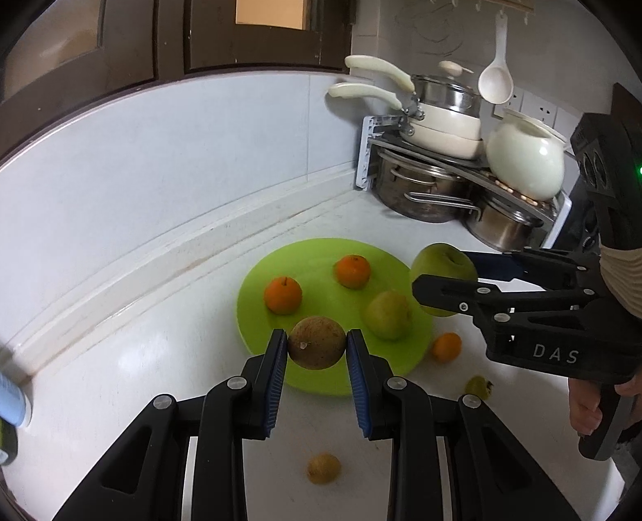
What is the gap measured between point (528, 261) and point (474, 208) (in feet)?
1.03

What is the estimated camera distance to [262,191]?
0.38 meters

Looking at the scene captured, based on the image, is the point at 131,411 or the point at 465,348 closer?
the point at 131,411

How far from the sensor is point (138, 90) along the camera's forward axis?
0.20 metres

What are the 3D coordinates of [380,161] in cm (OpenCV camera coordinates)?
(11.5, -19.3, 45.4)

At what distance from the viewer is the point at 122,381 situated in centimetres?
18.7

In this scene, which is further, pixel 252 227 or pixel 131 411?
pixel 252 227

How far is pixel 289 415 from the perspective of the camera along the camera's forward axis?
19.2 cm

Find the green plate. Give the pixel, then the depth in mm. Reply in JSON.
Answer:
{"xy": [319, 256], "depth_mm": 339}

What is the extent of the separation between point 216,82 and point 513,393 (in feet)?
1.67

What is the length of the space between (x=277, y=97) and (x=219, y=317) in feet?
1.02

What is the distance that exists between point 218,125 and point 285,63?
0.653 ft

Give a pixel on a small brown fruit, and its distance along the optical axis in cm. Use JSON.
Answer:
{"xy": [323, 467], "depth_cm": 14.0}

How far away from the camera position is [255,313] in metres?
0.26

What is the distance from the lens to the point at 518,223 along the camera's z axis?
35.4 cm

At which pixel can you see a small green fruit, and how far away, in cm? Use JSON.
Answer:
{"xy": [478, 387], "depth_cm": 18.7}

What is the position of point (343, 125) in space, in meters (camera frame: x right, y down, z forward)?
(0.044, -0.260, 0.433)

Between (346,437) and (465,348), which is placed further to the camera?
(465,348)

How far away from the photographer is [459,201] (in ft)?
1.32

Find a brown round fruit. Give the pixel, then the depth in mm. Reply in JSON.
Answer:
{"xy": [316, 342], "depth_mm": 110}

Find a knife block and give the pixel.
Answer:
[624, 102]

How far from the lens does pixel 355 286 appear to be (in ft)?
0.98

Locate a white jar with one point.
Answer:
(524, 162)
